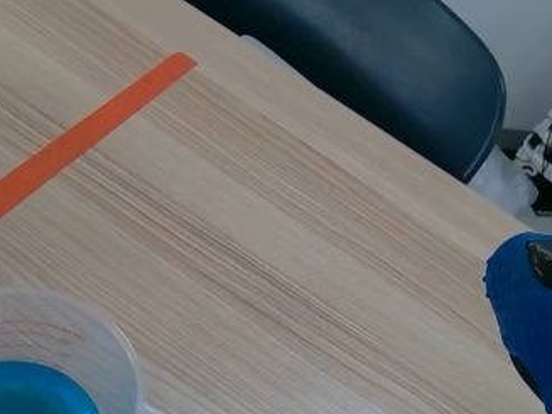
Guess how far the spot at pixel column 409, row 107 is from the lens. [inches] ~23.3 inches
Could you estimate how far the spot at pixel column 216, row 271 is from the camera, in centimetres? ~42.0 centimetres
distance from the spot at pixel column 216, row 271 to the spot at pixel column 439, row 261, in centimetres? ~18.2 centimetres
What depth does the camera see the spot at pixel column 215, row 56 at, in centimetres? ~55.7 centimetres
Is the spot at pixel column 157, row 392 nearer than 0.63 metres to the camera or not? yes
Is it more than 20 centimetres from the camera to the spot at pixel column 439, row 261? yes
